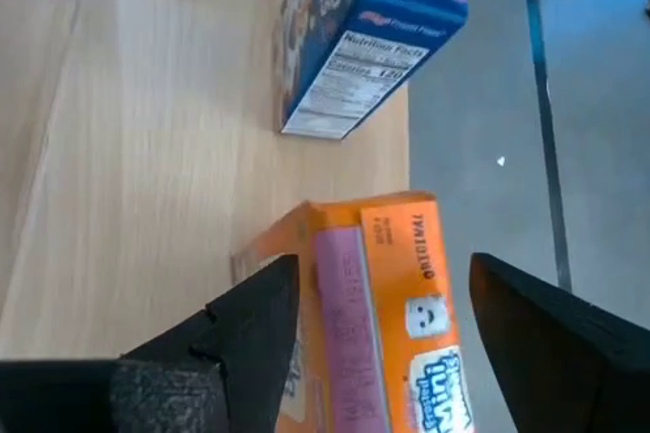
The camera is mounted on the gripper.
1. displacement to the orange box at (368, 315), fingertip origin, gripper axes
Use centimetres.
1 to the left, 1 down and 1 back
